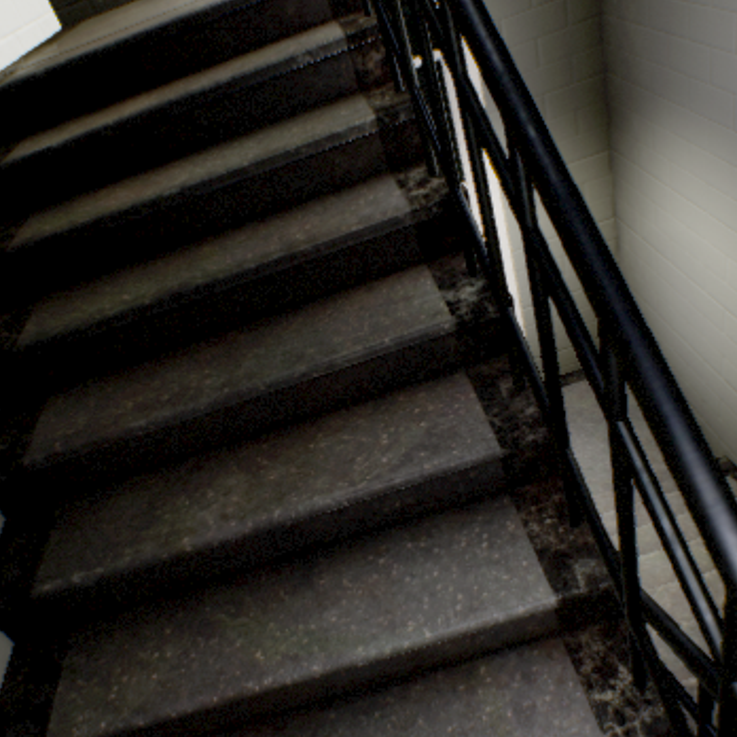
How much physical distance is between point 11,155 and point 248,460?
1.38 meters

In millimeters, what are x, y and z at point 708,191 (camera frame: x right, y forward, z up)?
(1765, 3654, 905)

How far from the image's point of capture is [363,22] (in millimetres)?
2222

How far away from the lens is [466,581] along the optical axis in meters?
1.49

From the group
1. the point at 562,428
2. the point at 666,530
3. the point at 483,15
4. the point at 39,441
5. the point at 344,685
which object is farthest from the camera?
the point at 39,441

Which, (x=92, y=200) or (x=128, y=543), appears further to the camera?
(x=92, y=200)

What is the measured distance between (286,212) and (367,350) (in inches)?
24.9

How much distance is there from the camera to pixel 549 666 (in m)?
1.46

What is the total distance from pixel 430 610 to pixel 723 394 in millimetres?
3400

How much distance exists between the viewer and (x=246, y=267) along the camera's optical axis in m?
1.87

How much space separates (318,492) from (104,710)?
2.26ft

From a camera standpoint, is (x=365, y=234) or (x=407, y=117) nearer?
(x=365, y=234)

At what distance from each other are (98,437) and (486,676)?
112 cm

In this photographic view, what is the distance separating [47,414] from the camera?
1906 mm

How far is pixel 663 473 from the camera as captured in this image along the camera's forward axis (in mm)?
4623

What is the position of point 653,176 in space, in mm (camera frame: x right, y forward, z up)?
(1709, 4223, 1137)

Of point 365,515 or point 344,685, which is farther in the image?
point 365,515

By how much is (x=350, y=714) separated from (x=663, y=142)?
3636 mm

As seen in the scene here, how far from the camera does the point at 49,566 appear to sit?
5.42 feet

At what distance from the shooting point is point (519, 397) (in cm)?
166

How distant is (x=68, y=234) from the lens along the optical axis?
204 cm

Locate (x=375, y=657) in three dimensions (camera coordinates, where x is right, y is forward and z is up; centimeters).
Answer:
(1, 142, -62)

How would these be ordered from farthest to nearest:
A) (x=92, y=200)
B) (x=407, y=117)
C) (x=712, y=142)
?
1. (x=712, y=142)
2. (x=92, y=200)
3. (x=407, y=117)
